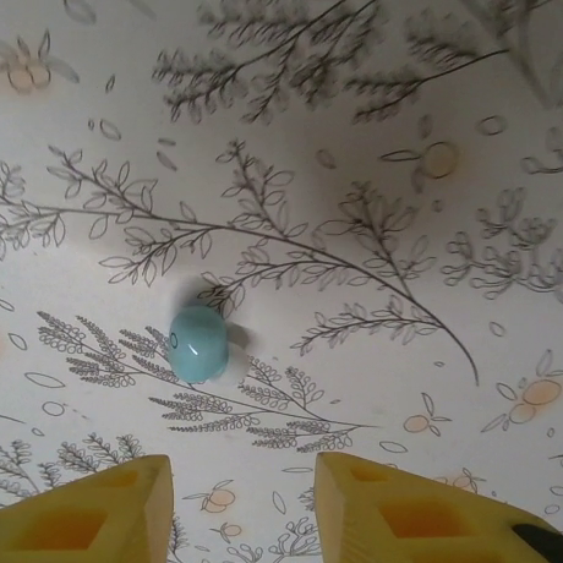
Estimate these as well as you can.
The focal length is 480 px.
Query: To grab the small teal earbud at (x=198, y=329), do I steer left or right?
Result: left
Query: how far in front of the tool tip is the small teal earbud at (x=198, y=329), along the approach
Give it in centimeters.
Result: 3.7 cm
